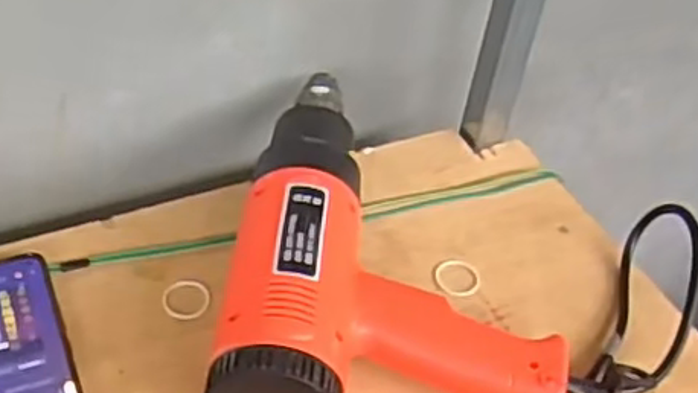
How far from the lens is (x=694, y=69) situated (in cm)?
91.8

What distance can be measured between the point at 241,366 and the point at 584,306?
0.249 m

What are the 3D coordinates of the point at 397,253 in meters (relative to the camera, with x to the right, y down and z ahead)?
(0.031, 0.038, 0.604)

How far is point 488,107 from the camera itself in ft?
2.213

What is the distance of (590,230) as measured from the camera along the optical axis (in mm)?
636

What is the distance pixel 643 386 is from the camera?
50.6cm

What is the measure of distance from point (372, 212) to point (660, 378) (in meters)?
0.221

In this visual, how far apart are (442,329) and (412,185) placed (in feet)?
0.629

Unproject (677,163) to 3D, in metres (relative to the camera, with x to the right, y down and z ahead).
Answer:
(0.350, -0.034, 0.998)

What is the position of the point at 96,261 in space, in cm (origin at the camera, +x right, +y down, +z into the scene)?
(-15.9, 4.1, 56.5)

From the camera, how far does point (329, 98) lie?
2.099 feet

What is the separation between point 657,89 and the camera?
3.004ft

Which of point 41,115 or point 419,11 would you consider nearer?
point 41,115

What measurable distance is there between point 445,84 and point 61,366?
406mm

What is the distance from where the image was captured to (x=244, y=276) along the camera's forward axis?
49.0cm

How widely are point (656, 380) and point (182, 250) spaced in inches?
11.62

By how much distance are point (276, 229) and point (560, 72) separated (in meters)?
0.436

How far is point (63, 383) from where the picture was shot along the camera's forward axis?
1.607ft

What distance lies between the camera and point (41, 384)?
48.7cm
